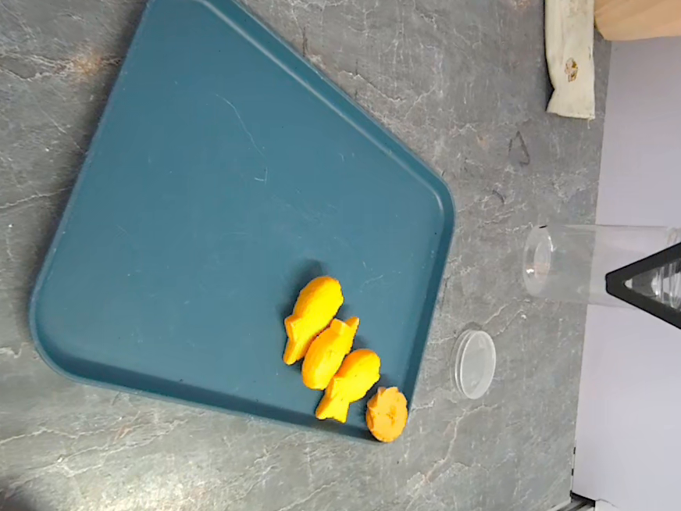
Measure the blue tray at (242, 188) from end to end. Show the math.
True size ~ 21.9 cm
Edges: (198, 403), (327, 79)
Size in pixels = sqrt((327 - 198)**2 + (403 - 79)**2) = 349 px
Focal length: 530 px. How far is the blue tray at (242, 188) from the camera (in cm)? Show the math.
Depth = focal length * true size / size in pixels = 530 * 21.9 / 349 = 33.3 cm
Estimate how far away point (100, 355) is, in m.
0.278
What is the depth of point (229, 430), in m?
0.339
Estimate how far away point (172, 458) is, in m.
0.313
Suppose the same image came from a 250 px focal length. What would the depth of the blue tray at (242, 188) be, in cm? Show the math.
Depth = focal length * true size / size in pixels = 250 * 21.9 / 349 = 15.7 cm
